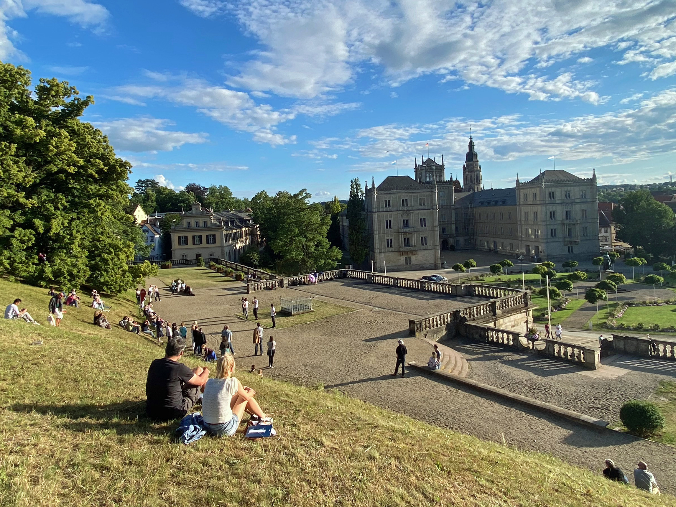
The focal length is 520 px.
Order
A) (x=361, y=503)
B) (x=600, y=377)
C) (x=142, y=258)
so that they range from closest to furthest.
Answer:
1. (x=361, y=503)
2. (x=600, y=377)
3. (x=142, y=258)

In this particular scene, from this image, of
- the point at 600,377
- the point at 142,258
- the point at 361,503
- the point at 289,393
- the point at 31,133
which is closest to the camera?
the point at 361,503

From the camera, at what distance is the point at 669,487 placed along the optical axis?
10.7 m

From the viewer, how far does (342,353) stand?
21.1m

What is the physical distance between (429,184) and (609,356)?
59560mm

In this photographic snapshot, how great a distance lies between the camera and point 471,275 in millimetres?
66376

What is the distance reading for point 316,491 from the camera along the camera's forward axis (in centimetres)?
694

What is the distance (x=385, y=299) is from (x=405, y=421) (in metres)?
22.1

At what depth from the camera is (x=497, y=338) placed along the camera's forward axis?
23192 millimetres

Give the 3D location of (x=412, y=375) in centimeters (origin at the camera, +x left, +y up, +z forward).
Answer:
(-262, -430, 1818)

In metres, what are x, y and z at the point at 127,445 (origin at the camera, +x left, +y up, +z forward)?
(3.17, -2.90, 7.80)

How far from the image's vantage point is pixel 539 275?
61.0 metres

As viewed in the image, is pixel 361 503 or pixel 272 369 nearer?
pixel 361 503

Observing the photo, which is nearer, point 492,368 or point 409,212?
point 492,368

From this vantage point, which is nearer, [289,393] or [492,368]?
[289,393]

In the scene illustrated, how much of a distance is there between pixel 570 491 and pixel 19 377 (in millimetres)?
10628

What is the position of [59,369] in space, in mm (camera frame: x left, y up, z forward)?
(6308, -2622, 11725)

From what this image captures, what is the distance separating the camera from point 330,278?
45.2 metres

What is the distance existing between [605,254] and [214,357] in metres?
74.9

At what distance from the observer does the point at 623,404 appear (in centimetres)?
1424

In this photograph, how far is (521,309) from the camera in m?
28.8

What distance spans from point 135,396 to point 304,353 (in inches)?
448

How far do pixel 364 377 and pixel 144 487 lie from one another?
11.9 metres
